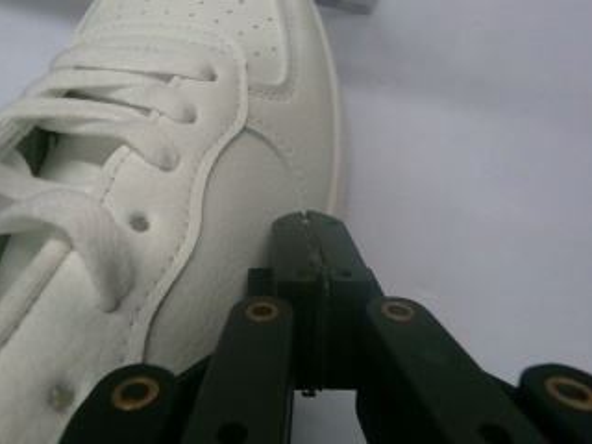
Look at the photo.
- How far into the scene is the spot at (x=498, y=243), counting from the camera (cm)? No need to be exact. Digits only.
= 15
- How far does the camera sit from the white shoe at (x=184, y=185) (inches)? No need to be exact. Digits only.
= 4
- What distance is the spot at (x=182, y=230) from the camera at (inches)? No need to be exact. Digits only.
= 4
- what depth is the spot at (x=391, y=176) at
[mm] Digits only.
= 165
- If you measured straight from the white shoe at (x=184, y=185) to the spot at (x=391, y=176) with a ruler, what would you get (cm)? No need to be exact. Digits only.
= 10
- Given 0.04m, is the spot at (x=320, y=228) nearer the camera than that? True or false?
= false
